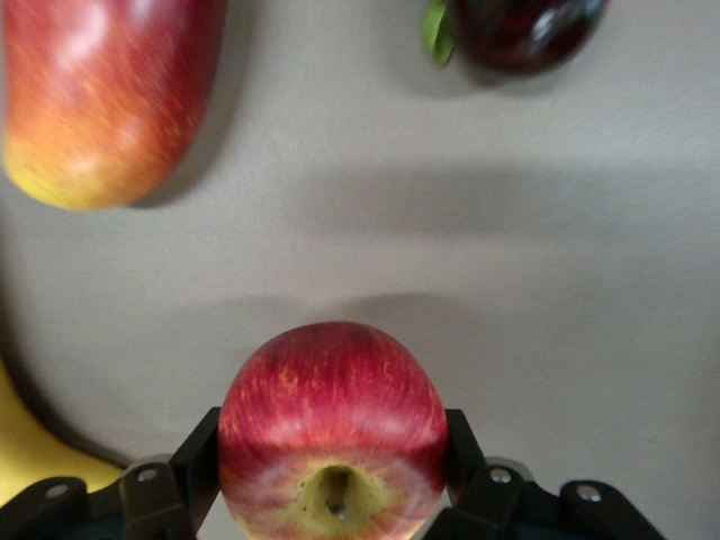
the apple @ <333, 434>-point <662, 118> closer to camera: The apple @ <333, 434>.
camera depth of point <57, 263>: 20.3 cm.
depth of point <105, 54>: 13.4 cm.
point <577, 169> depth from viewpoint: 19.5 cm.
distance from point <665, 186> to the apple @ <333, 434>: 18.4 cm.
